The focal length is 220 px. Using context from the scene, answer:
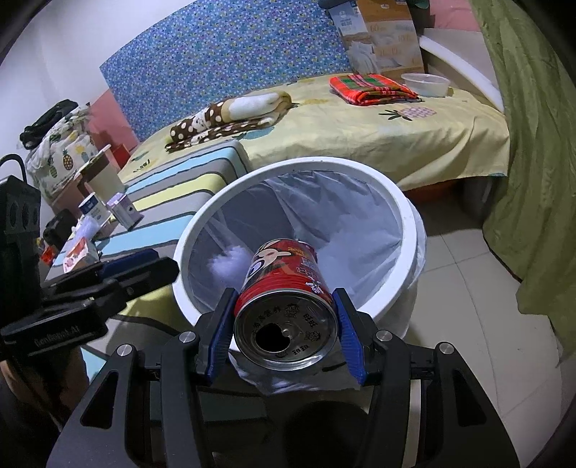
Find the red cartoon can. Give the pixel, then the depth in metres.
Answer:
(286, 306), 0.092 metres

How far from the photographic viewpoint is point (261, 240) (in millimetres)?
338

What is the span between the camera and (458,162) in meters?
0.449

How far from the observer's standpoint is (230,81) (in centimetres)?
114.6

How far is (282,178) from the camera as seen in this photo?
0.296 metres

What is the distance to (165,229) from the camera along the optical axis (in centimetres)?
27.7

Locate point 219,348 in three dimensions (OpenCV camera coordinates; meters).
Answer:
(-0.024, 0.043, 0.077)

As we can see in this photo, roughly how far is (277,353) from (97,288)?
0.344 ft

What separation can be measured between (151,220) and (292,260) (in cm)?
28.6

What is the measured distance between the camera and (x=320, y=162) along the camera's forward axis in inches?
10.54

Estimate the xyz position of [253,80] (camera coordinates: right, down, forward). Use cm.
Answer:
(-17.8, -101.3, 115.1)

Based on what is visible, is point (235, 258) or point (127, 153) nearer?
point (235, 258)

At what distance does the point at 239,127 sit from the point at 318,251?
575 millimetres

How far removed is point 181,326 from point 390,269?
20.9 cm

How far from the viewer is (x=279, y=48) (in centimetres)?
98.8

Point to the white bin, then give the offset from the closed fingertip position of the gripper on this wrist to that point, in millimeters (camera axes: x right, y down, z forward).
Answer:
[408,230], offset (102, -43, 29)

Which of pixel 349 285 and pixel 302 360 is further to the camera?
pixel 349 285

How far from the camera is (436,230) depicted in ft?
2.373

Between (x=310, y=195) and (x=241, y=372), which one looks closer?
(x=241, y=372)
